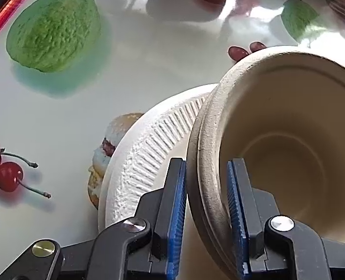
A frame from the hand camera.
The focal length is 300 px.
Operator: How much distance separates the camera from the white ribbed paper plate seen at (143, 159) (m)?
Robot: Approximately 0.160m.
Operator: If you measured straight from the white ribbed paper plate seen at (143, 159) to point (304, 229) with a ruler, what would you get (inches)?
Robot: Approximately 3.9in.
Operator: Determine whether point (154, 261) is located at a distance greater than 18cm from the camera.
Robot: Nope.
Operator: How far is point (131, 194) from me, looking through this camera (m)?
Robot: Approximately 0.151m.
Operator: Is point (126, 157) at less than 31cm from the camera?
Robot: Yep.
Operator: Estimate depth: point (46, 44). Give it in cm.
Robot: Approximately 20.0cm.
